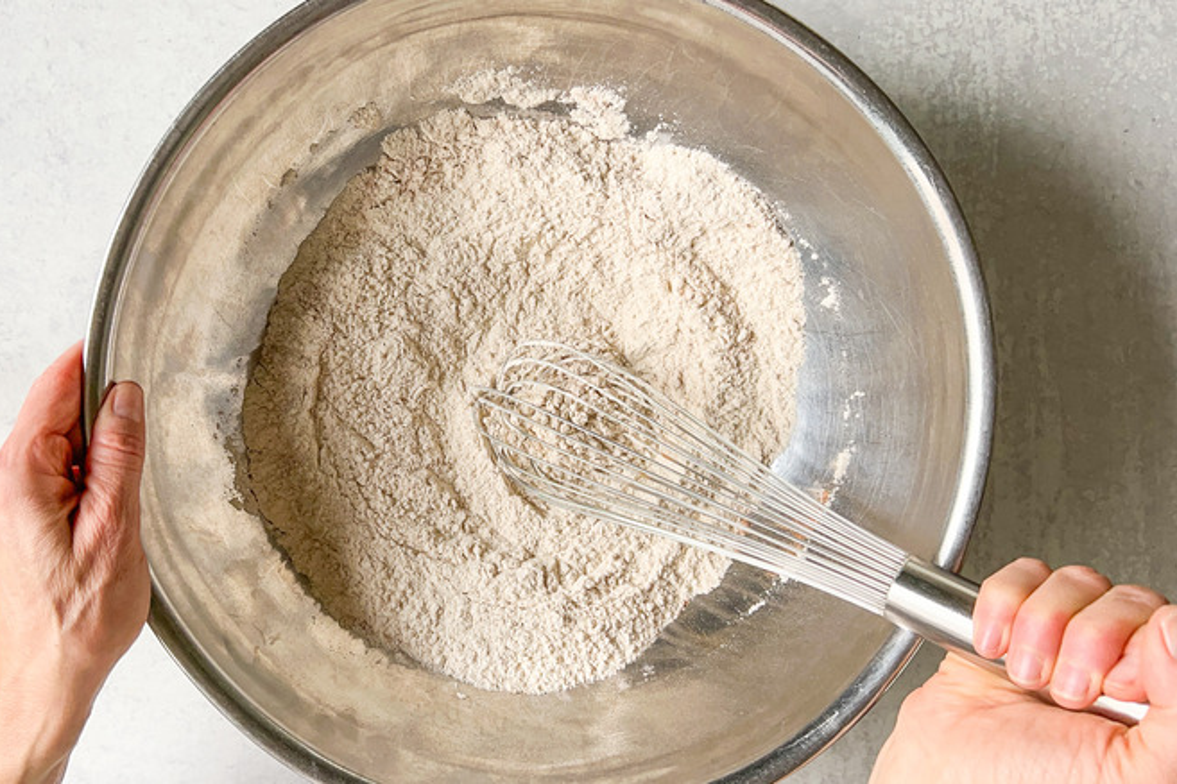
How big is the whisk wire loop along its longest side?
165 mm
